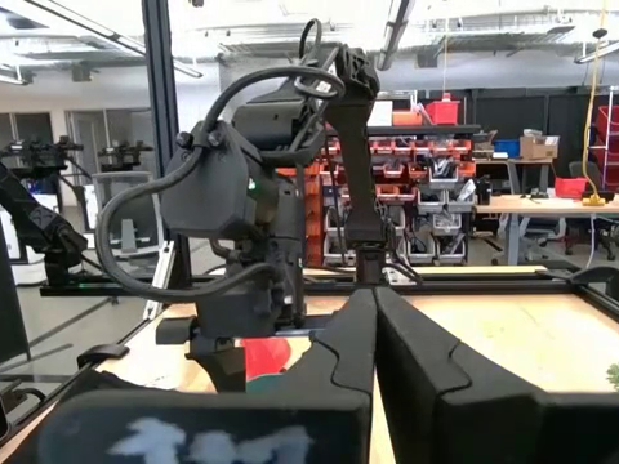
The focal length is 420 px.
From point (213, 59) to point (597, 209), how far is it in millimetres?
4073

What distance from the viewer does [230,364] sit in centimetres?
33.7

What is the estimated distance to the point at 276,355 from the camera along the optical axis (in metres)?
0.479

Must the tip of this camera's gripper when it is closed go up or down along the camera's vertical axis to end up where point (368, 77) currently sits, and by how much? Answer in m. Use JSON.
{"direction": "up", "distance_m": 0.219}

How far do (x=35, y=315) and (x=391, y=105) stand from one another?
2674 mm

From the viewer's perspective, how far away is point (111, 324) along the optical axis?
2.693m

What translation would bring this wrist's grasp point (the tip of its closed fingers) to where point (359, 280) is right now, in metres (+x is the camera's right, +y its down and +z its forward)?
(0.074, 0.068, 0.643)

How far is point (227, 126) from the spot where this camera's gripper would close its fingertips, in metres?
0.199

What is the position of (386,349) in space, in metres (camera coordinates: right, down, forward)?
(0.016, 0.024, 0.084)

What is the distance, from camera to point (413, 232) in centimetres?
229.0

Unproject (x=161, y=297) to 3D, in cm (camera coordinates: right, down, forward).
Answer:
(-9.7, 4.3, 28.0)

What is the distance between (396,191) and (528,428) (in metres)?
2.273

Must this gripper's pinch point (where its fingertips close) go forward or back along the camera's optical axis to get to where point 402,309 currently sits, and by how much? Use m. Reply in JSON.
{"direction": "back", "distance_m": 0.020}

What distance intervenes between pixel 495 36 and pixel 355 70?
4.570 meters

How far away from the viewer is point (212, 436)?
0.035 m

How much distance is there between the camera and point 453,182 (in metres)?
2.134

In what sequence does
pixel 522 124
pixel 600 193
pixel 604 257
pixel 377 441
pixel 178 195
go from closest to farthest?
pixel 178 195
pixel 377 441
pixel 600 193
pixel 604 257
pixel 522 124

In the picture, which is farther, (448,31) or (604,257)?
(448,31)

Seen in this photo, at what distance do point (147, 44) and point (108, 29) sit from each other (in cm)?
433.5

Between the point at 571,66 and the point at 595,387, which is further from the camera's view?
the point at 571,66

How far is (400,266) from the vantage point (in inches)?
30.20

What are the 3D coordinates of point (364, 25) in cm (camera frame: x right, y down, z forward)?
(57.2, -214.7, 429.5)

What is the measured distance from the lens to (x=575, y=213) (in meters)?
2.118

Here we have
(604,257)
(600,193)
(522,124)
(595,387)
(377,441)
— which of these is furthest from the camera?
(522,124)

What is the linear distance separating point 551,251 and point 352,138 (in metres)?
3.372

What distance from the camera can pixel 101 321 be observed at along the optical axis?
108.03 inches

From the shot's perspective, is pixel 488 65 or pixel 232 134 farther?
pixel 488 65
